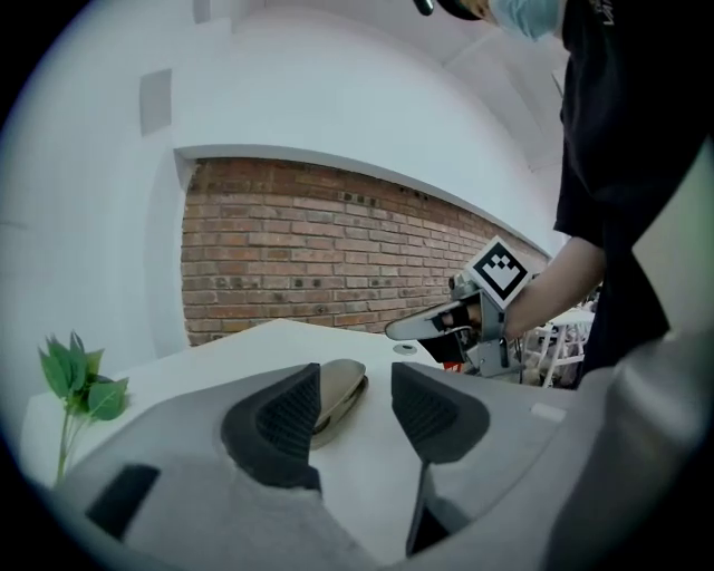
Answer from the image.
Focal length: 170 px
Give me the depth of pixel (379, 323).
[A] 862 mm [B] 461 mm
A
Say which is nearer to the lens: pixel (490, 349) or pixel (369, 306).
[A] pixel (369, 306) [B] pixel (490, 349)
B
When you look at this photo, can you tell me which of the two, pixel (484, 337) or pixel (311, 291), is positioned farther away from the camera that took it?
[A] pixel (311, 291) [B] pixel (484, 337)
A
